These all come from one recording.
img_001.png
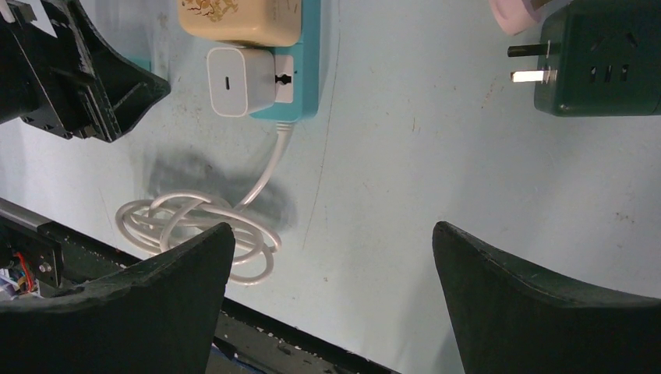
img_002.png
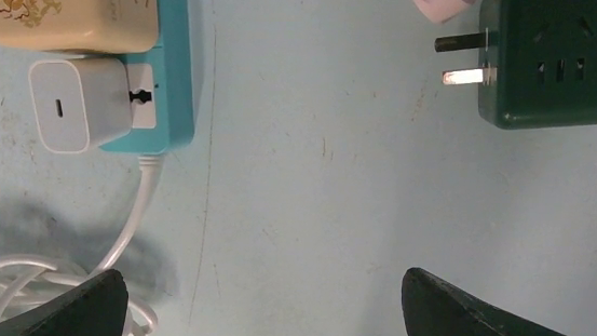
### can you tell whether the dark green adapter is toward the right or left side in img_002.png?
right

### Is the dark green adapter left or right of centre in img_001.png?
right

